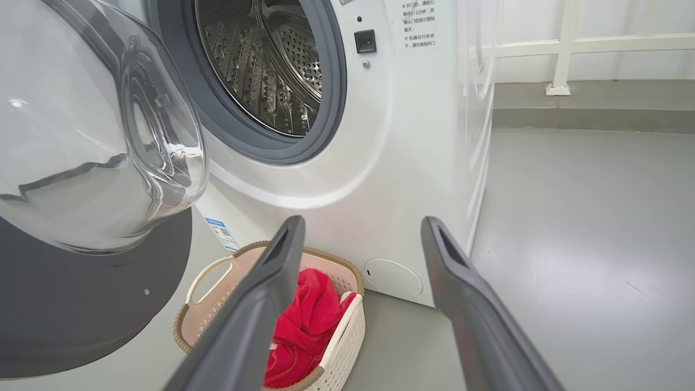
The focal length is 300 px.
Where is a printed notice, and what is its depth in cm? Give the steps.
Position in the image: (418, 5)
Endpoints: (401, 19), (436, 19)
Apparent size = 436 - 401 = 35 px
Actual size ~ 3.1 cm
Depth = focal length * actual size / apparent size = 300 * 3.1 / 35 = 26.6 cm
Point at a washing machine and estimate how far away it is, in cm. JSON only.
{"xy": [333, 51], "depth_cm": 33.8}
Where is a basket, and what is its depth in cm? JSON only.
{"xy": [341, 364], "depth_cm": 43.6}
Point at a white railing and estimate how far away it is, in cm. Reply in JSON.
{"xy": [568, 45], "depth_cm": 96.4}
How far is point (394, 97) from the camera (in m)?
0.324
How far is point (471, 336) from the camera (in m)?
0.069
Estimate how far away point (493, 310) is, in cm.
6.9
